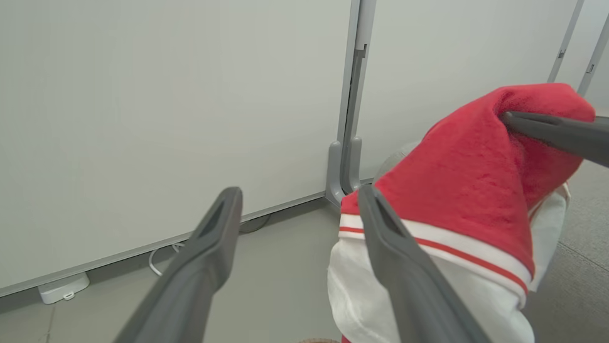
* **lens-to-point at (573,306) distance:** 35.0 centimeters
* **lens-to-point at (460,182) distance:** 16.6 centimeters
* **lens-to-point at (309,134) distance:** 82.9 centimeters
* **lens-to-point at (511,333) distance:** 14.3 centimeters
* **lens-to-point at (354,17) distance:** 74.7 centimeters
